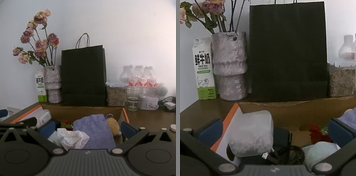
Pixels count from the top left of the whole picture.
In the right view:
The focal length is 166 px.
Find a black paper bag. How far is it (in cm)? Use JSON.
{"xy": [288, 50], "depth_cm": 53.0}
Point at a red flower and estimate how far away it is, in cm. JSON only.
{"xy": [318, 131], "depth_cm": 27.8}
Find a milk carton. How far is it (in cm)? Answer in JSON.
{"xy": [204, 74], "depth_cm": 58.3}
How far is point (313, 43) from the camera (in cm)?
51.4
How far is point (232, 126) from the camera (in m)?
0.264
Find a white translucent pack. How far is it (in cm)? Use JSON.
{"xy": [252, 133], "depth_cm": 24.5}
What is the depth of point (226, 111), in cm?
48.8
